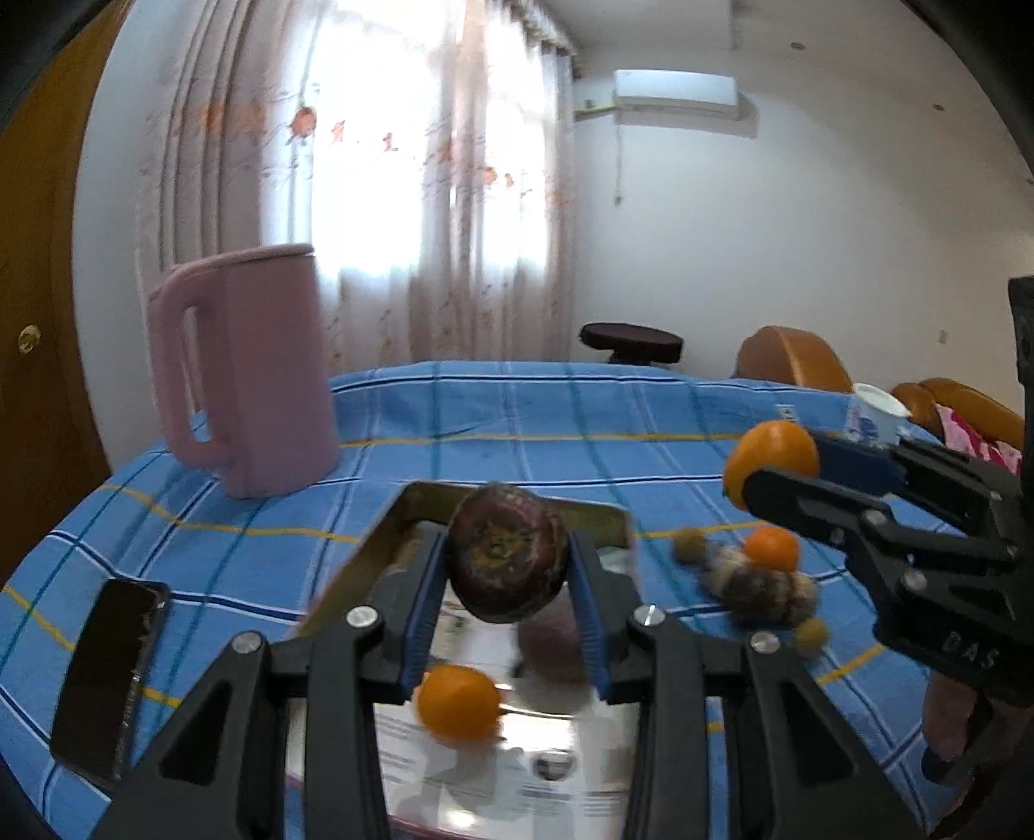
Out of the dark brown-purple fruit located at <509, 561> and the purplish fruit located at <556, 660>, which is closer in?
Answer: the dark brown-purple fruit
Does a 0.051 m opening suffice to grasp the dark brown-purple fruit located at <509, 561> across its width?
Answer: yes
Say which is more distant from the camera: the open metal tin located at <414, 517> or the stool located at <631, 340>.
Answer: the stool
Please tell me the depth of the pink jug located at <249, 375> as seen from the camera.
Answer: ~26.9 cm
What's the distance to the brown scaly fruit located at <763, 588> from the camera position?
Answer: ~18.5 cm
